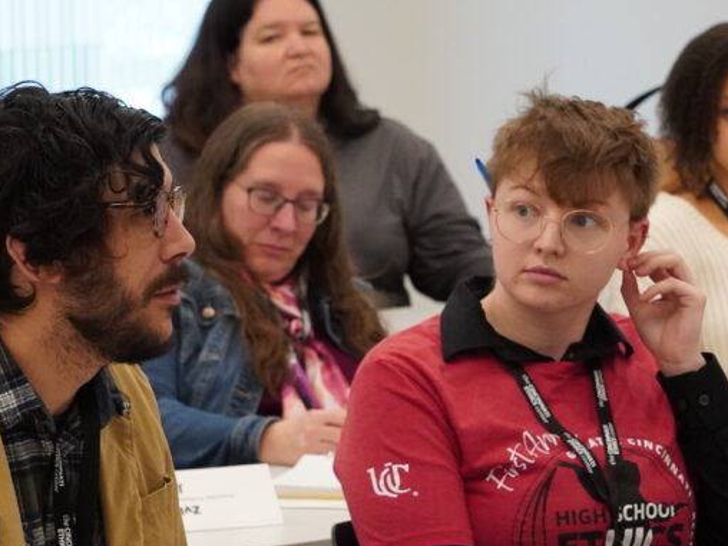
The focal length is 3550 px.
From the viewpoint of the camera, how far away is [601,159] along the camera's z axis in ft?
15.4

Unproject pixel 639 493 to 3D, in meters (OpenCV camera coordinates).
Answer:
(0.36, 0.29, 4.61)

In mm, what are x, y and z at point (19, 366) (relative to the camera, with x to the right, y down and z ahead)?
(-356, 96, 3662)

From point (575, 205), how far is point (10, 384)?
4.19 feet

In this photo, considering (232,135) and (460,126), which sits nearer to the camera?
(232,135)

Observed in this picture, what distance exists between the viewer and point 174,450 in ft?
20.8

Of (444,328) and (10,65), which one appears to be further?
(10,65)

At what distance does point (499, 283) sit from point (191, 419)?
5.52ft

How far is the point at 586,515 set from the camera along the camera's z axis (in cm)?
452

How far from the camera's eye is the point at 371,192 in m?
8.73

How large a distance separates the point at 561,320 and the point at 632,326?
0.41 m

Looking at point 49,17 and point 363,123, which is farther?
point 49,17

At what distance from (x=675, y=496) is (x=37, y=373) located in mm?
1271

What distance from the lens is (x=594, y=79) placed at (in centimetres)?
1624

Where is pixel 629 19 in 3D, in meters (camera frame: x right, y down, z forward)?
(1.17, -1.12, 15.66)

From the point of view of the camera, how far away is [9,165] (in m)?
3.62

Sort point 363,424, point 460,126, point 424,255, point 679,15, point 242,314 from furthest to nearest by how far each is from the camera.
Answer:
1. point 460,126
2. point 679,15
3. point 424,255
4. point 242,314
5. point 363,424

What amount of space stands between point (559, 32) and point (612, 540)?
1213 centimetres

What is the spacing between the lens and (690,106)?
751cm

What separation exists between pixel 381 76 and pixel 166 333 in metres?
14.2

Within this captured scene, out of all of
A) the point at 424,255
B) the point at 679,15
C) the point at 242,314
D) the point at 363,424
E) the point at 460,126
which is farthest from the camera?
the point at 460,126

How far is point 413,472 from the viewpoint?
445cm

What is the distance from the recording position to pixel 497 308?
15.6 feet
